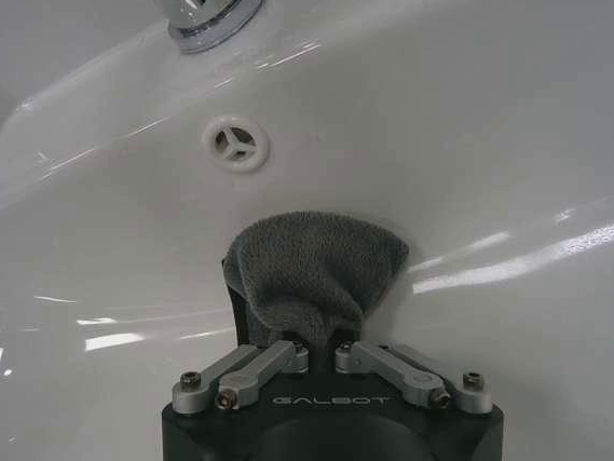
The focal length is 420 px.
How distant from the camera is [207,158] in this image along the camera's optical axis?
192 millimetres

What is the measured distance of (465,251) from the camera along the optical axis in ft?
0.64

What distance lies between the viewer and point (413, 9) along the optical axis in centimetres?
14.9

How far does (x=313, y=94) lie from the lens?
166mm

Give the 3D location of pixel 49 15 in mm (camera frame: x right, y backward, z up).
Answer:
(-149, -240, 124)

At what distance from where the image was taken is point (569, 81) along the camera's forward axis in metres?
0.16

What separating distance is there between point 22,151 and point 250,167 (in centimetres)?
15.9

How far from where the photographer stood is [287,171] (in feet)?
0.62

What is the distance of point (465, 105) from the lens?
16.1cm

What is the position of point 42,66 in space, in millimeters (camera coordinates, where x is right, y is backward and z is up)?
(-168, -264, 104)

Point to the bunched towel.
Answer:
[313,271]

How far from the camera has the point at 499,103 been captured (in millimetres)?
163

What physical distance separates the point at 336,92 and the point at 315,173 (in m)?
0.04

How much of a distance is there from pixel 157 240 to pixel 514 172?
0.579 ft

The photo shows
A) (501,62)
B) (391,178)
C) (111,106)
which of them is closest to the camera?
(501,62)

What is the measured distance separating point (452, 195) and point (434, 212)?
0.035ft

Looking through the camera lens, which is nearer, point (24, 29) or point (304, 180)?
point (304, 180)
